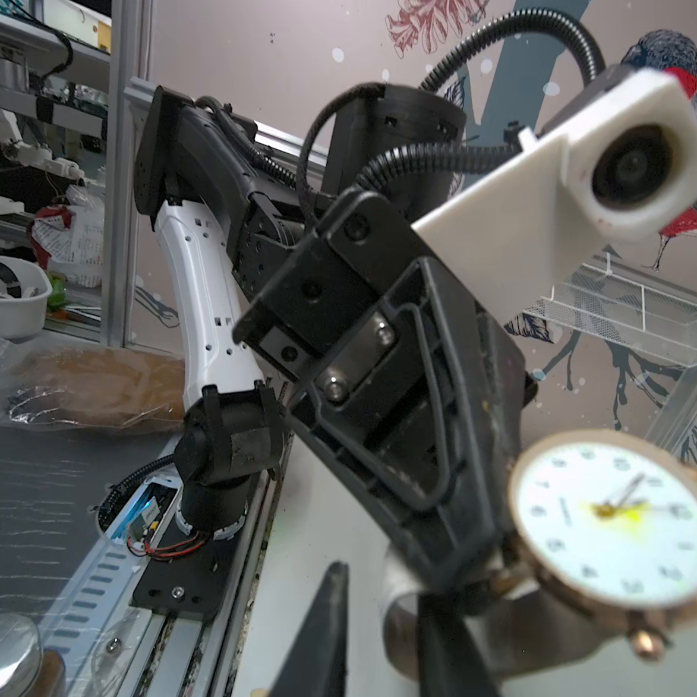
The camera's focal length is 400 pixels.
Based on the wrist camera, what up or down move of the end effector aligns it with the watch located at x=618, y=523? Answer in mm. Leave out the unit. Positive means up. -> 39
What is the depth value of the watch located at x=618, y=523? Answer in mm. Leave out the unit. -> 61
